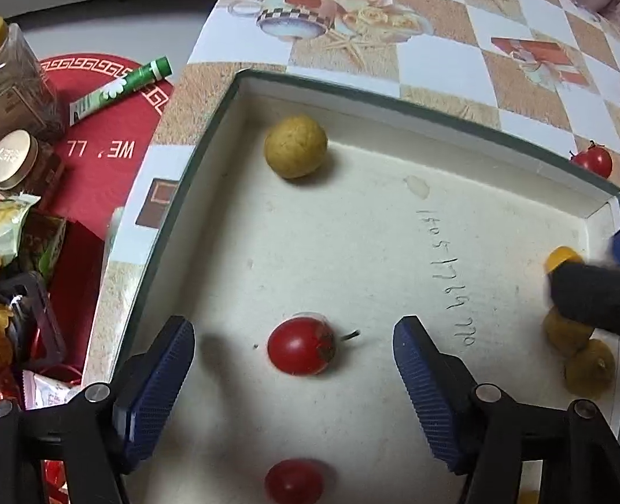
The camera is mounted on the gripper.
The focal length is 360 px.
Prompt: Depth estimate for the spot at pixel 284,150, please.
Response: 0.139 m

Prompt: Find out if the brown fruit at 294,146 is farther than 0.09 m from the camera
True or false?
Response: true

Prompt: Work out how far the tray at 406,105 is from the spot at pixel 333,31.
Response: 0.104 m

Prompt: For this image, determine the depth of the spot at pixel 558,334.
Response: 0.129 m

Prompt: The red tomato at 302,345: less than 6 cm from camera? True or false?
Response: false

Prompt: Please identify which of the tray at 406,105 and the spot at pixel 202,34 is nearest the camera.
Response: the tray at 406,105

